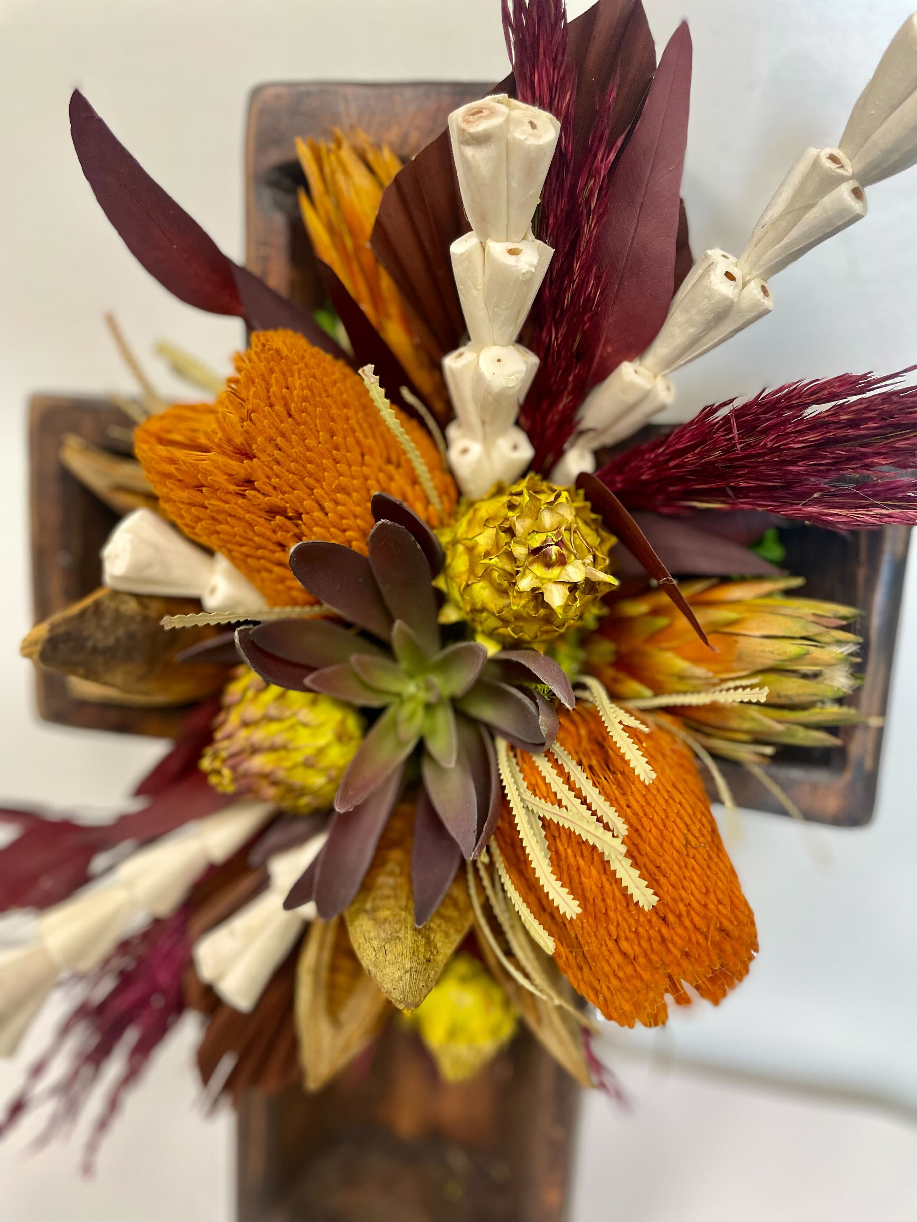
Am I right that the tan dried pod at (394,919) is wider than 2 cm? yes
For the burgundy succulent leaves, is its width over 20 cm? no
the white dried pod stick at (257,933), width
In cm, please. 2.6 cm
